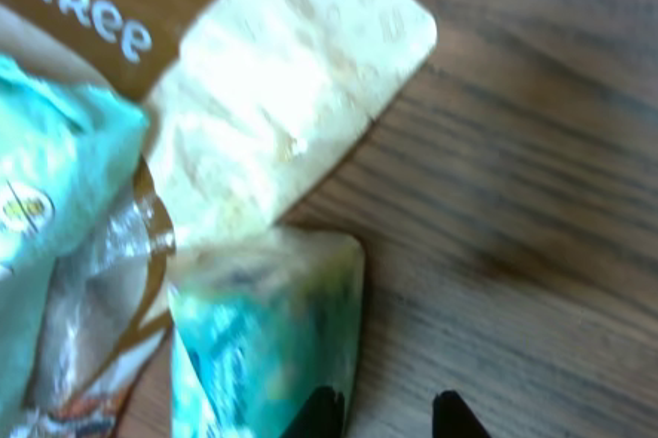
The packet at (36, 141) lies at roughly 9.9 centimeters from the camera.
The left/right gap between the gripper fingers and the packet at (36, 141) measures 7.6 centimeters left.
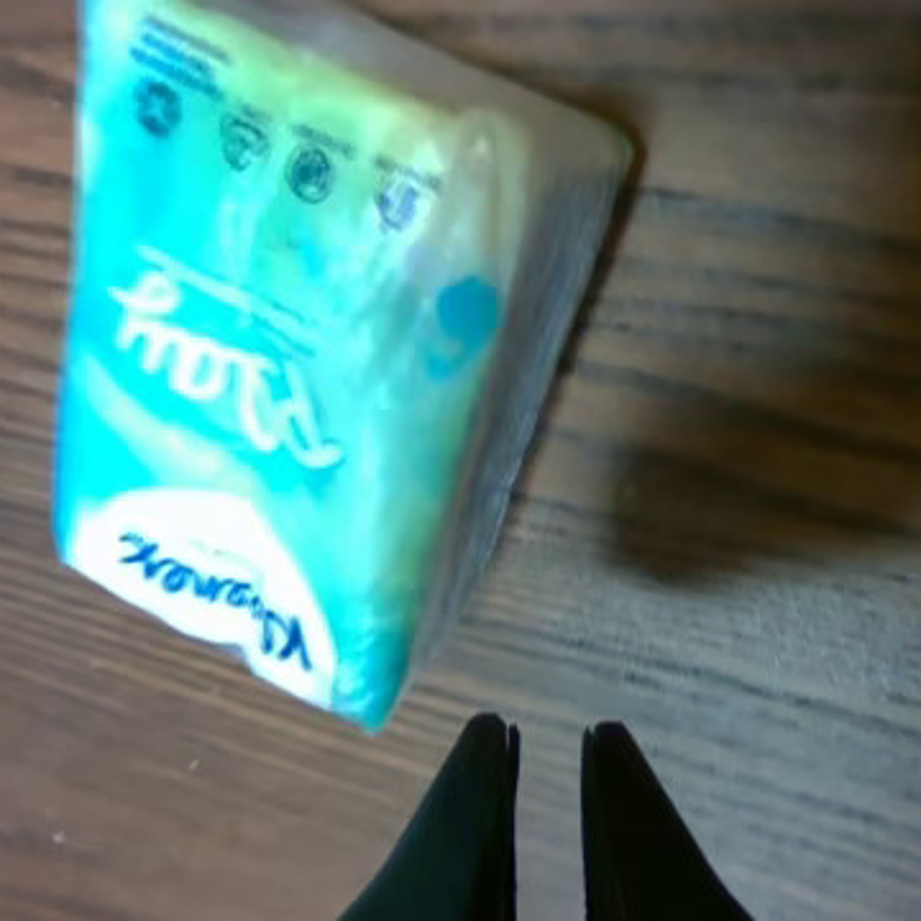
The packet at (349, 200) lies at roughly 7.0 centimeters from the camera.
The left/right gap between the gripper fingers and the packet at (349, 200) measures 1.9 centimeters left.
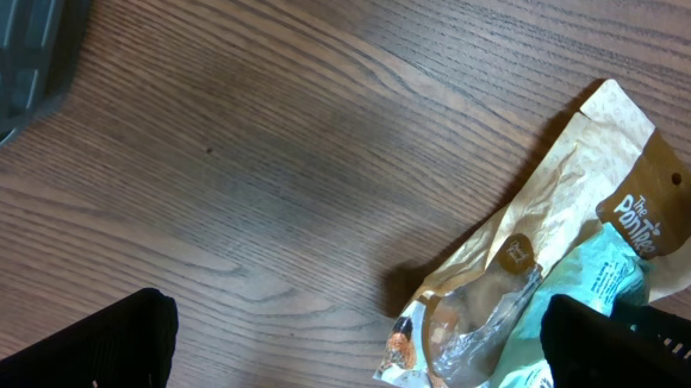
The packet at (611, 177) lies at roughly 21.9 centimeters from the camera.
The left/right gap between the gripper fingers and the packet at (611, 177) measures 14.7 centimeters right.
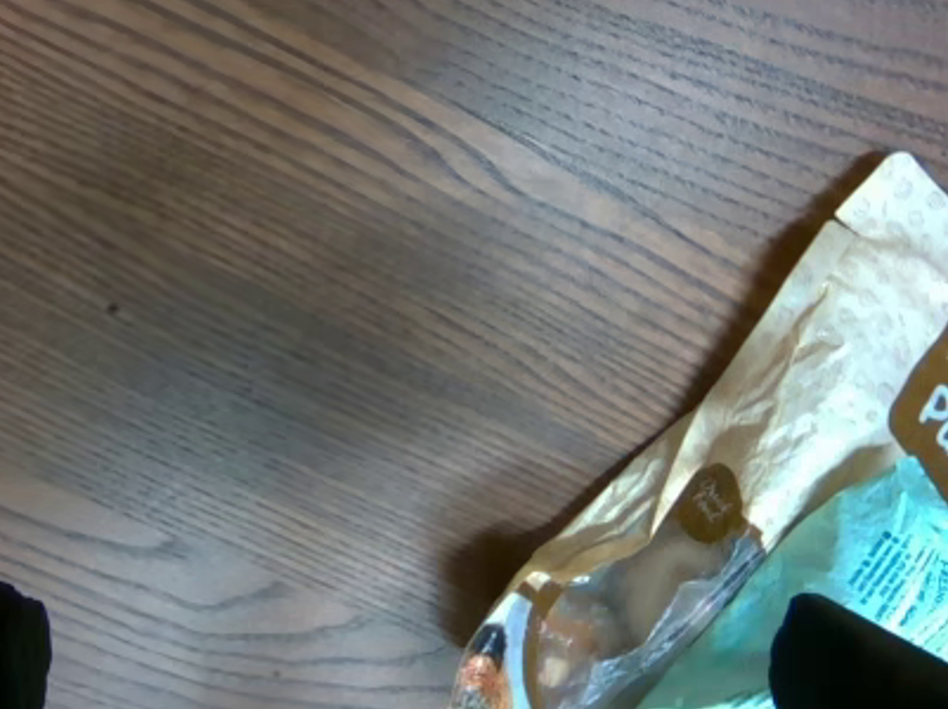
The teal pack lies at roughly 19.9 centimeters from the camera.
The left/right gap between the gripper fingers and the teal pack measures 12.6 centimeters right.
